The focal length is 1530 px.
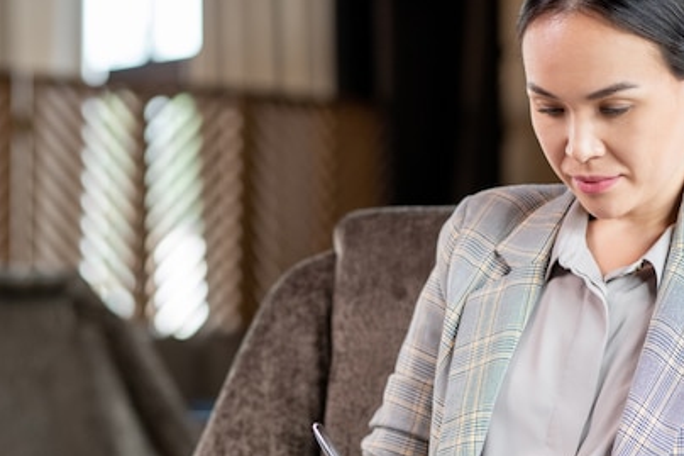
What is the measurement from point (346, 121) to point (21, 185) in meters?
1.38

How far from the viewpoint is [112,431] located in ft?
8.23

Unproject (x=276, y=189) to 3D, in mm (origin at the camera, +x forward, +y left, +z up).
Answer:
(6321, 269, 160)

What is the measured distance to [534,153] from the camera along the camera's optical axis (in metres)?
5.86

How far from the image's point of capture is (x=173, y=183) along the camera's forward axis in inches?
243

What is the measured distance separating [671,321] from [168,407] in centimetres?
145

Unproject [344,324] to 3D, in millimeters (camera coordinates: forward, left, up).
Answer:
(1593, -3, -101)

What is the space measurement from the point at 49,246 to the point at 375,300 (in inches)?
179

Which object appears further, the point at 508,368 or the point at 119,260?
the point at 119,260

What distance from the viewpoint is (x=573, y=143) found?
1.21 metres

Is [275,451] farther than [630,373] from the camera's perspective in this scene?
Yes

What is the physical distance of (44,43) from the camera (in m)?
6.66

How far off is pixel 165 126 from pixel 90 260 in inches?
24.1

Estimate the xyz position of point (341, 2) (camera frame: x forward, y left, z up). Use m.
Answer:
(6.55, 0.00, 0.96)

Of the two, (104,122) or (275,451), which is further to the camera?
(104,122)

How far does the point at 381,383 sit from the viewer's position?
1.56 meters

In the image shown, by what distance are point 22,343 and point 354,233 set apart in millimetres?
1061

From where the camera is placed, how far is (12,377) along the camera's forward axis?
2.53 m

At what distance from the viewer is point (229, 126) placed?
623 centimetres

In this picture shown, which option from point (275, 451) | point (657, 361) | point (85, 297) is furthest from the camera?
point (85, 297)

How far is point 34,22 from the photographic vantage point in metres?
6.68

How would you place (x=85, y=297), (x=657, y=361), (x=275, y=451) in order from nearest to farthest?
(x=657, y=361)
(x=275, y=451)
(x=85, y=297)

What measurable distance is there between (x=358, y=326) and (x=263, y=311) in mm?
103
